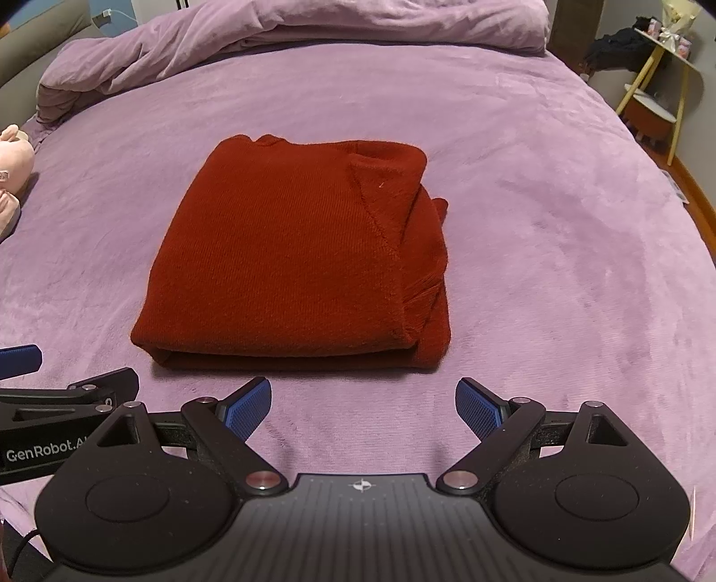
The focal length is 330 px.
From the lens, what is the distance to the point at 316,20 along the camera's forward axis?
581mm

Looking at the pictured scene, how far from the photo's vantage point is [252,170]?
0.918ft

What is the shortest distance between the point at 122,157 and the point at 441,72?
0.61 metres

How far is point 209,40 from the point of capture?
591 mm

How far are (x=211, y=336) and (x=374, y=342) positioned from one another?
10.9 centimetres

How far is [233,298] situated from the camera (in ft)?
0.70

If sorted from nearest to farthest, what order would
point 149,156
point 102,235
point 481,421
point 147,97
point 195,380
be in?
point 481,421, point 195,380, point 102,235, point 149,156, point 147,97

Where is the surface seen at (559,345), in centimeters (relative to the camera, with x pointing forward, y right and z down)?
(23.2, 16.3, 3.4)

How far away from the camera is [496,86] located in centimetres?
47.5

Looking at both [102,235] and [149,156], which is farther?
[149,156]

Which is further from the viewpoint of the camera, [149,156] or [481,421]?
[149,156]

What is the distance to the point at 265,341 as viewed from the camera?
0.21m

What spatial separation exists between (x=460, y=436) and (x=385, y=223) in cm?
16.1

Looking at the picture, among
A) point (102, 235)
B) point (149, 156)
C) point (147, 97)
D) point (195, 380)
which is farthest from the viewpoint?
point (147, 97)

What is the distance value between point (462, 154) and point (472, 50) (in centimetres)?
50.2

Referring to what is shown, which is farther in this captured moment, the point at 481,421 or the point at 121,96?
the point at 121,96

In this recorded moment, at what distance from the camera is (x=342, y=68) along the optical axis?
0.53 m

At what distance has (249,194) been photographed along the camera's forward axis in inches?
10.24

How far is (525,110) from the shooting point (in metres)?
0.43

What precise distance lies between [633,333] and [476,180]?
233mm

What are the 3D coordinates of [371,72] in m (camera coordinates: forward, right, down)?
(0.509, 0.023, -0.433)

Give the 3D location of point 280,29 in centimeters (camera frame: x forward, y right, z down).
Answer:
(61.0, -20.1, -69.8)

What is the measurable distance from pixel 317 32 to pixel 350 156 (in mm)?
626
